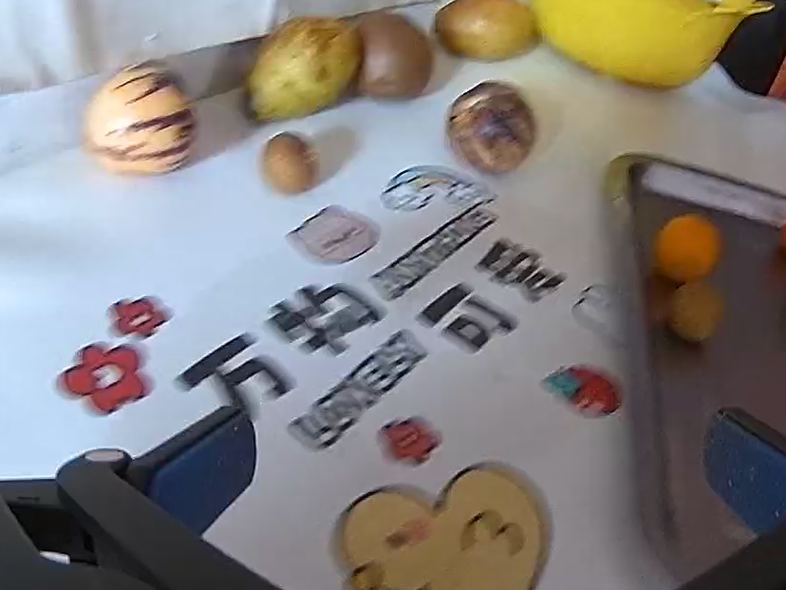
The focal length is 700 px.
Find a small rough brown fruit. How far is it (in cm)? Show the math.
Location: (290, 164)
Endpoints: (289, 133), (289, 194)
Size in the image = 194 - 133 = 61 px
Physical size: about 2.8 cm
Depth = focal length * physical size / size in the image = 700 * 2.8 / 61 = 32.1 cm
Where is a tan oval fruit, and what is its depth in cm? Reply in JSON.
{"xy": [480, 23], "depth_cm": 49.6}
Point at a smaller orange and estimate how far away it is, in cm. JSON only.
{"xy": [686, 250], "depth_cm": 34.0}
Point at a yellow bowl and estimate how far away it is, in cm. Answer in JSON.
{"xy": [627, 28], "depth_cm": 50.7}
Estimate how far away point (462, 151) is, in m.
0.374
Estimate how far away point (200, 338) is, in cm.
23.9
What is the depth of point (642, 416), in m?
0.254
